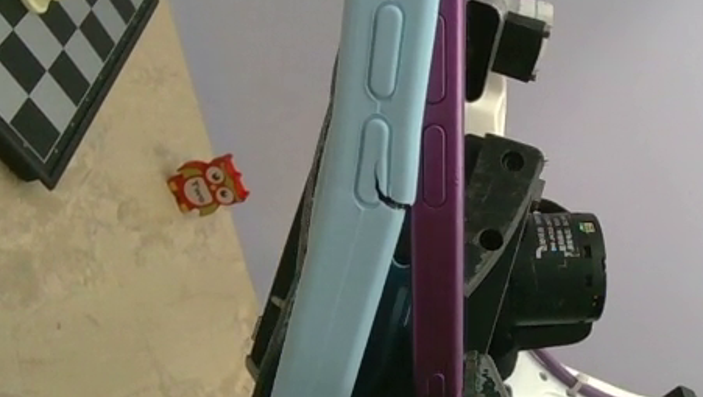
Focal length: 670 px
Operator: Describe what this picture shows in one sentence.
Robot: A torn light-blue phone case and a purple phone are close to the camera beside black robot parts, with a red owl figure and part of a checkered board on a beige surface to the left.
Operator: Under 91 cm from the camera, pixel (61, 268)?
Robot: yes
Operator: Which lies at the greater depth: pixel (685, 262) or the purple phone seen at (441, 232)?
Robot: pixel (685, 262)
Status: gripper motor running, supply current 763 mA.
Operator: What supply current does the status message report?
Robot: The status message reports a supply current of 763 mA.
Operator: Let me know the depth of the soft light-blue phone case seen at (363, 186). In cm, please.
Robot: about 8.8 cm
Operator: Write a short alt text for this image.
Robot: Close-up of a torn light-blue case next to a purple phone, with an owl figure and a checkered board nearby.
